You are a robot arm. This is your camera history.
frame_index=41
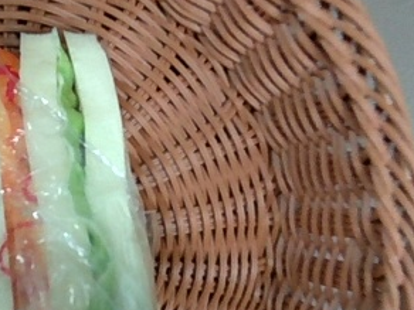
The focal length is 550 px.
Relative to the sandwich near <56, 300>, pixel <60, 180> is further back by 2.1 centimeters.
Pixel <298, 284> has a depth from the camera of 22.2 centimeters.
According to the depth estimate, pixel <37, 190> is 14.2 centimeters from the camera.
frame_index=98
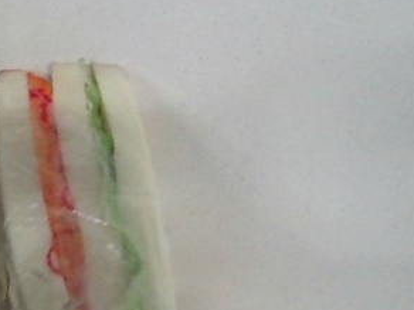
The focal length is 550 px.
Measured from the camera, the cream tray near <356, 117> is 23.1 centimeters away.
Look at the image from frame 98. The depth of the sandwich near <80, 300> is 14.7 centimeters.
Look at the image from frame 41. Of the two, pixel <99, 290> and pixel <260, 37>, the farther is pixel <260, 37>.
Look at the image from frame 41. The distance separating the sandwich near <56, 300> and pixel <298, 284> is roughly 12.1 centimeters.
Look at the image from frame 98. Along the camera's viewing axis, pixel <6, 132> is 16.8 centimeters out.
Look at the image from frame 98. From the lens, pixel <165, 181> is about 22.4 centimeters away.
